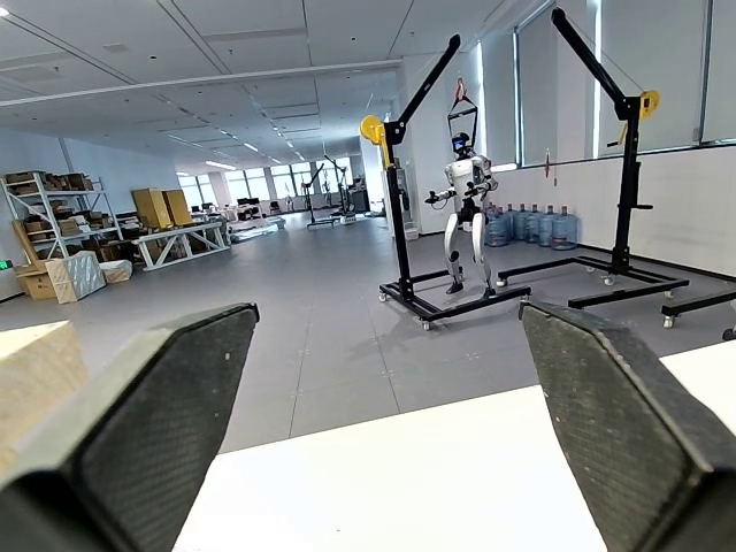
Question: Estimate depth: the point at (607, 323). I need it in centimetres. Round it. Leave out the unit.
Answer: 7

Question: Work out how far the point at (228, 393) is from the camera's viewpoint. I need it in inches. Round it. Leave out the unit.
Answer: 3

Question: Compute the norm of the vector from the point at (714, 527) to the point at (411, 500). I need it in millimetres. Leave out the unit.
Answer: 283

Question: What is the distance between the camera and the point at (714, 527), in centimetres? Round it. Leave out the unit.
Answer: 5

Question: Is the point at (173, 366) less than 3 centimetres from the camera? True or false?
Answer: False.

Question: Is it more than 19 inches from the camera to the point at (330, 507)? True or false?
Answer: False.

